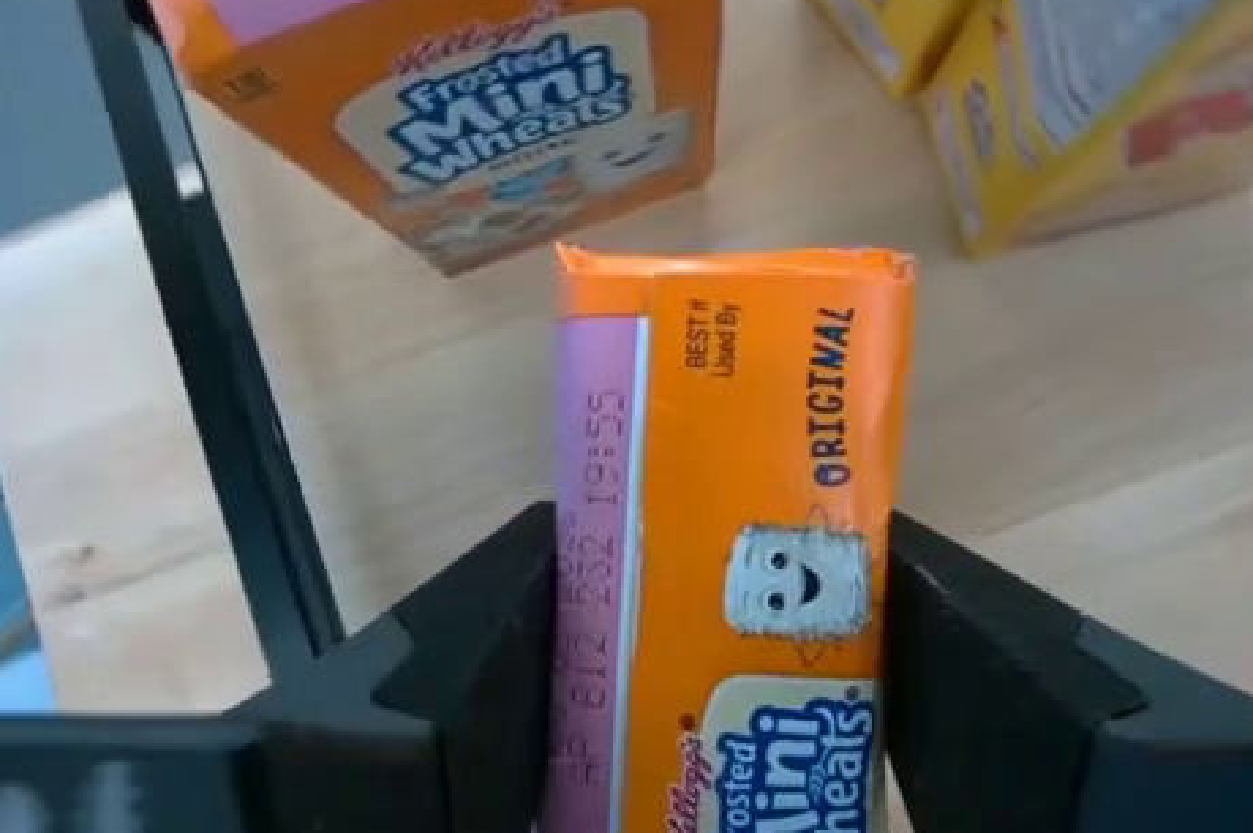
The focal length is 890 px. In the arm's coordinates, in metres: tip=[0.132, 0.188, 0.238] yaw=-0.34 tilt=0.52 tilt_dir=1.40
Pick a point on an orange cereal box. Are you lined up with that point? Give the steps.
Orange cereal box: pixel (731, 355)
Where the gripper would land: (719, 544)
Error right in the image: about 0.001 m
Error up in the image: about 0.017 m
Image right, in the arm's axes = (cos(yaw), sin(yaw)) = (cos(-0.34), sin(-0.34)) = (0.943, -0.333)
Image up, in the arm's axes = (-sin(yaw), cos(yaw)) = (0.333, 0.943)
Move = error right * image right + error up * image up = 0.001 * (0.943, -0.333) + 0.017 * (0.333, 0.943) = (0.007, 0.016) m
New position = tip + move = (0.132, 0.188) + (0.007, 0.016) = (0.139, 0.204) m
Distance to move = sqrt(0.007^2 + 0.016^2) = 0.017 m
Lined up (within 0.02 m)? 0.017 < 0.02, so yes
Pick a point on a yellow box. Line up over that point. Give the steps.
Yellow box: pixel (1197, 25)
Where the gripper would land: (719, 544)
Error right in the image: about 0.060 m
Error up in the image: about 0.064 m
Image right, in the arm's axes = (cos(yaw), sin(yaw)) = (cos(-0.34), sin(-0.34)) = (0.943, -0.333)
Image up, in the arm's axes = (-sin(yaw), cos(yaw)) = (0.333, 0.943)
Move = error right * image right + error up * image up = 0.060 * (0.943, -0.333) + 0.064 * (0.333, 0.943) = (0.078, 0.040) m
New position = tip + move = (0.132, 0.188) + (0.078, 0.040) = (0.210, 0.228) m
Distance to move = sqrt(0.078^2 + 0.040^2) = 0.088 m
Lined up to begin with (within 0.02 m)? 0.088 >= 0.02, so no
